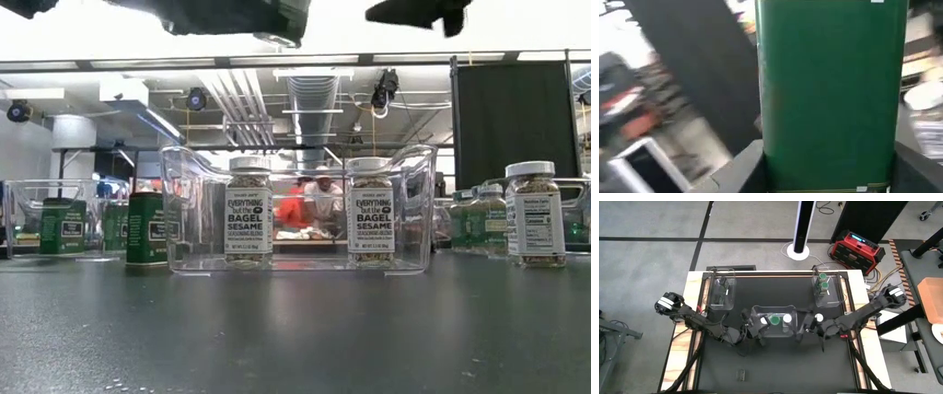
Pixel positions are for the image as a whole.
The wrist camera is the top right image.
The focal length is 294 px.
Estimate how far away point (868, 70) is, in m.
0.085
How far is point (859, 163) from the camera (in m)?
0.093
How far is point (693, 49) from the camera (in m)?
1.603
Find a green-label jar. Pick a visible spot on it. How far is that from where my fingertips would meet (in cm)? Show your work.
Where the fingertips would meet: at (828, 152), depth ≈ 11.0 cm
Green-label jar: at (833, 82), depth ≈ 8.6 cm
Forward = object depth − fingertip depth = 8.6 − 11.0 = -2.4 cm
Right of the fingertips ≈ -0.1 cm
Down from the fingertips ≈ -2.5 cm
Straight-line distance = √(forward² + right² + down²) = √((-2.4)² + (-0.1)² + (-2.5)²) = 3.5 cm
